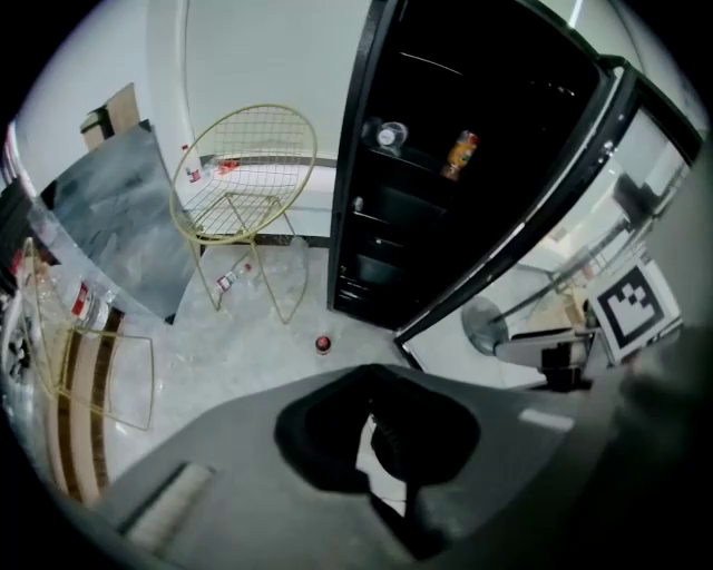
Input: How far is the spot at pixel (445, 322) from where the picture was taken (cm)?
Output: 87.9 centimetres.
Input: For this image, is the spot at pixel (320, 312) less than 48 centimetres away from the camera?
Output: No.
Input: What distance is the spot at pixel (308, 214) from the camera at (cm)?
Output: 78.9 centimetres.
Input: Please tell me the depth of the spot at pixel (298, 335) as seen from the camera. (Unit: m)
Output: 0.707 metres.
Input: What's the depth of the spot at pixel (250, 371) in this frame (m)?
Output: 0.582 metres.
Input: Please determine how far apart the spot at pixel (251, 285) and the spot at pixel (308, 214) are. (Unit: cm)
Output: 45.5 centimetres.
